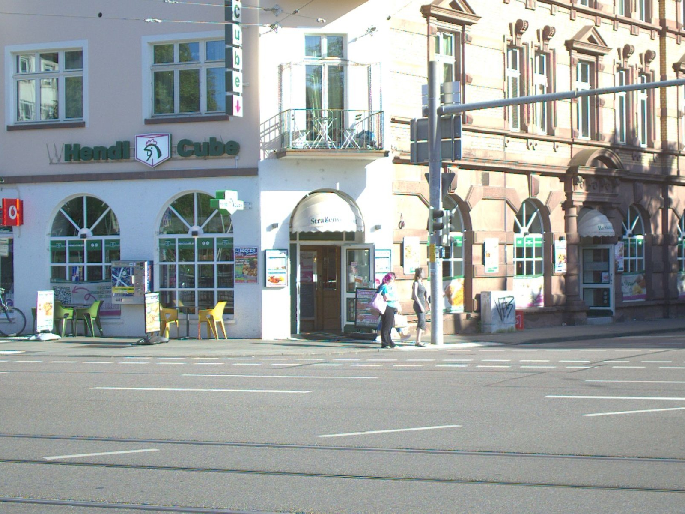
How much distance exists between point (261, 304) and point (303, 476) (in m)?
23.6

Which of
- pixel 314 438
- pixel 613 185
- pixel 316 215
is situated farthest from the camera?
pixel 613 185

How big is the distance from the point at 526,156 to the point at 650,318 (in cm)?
817

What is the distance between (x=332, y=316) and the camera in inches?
1419

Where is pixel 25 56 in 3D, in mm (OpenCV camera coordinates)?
(-7834, -4918, 36193)

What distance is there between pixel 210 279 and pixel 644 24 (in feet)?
57.5

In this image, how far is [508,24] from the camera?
125 feet

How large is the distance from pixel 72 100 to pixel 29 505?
2754cm

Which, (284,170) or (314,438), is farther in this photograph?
(284,170)

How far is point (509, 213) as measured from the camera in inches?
1497

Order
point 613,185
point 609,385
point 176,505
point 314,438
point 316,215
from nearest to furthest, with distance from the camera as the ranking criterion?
point 176,505, point 314,438, point 609,385, point 316,215, point 613,185

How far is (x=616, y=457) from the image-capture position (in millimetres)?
11186

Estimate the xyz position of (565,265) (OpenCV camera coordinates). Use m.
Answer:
(6.19, 0.23, 40.69)

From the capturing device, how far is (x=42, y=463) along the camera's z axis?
1105cm

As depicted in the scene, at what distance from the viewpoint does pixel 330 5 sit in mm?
33711

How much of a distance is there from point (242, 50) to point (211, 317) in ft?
20.3

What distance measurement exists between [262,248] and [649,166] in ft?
51.8

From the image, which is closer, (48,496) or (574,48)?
(48,496)

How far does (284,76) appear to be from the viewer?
33.4 meters

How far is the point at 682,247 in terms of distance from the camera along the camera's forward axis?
46.0 meters

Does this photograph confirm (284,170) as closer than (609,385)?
No

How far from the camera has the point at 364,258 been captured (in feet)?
113

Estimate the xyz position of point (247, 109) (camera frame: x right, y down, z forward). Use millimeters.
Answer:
(-2139, -3298, 33042)
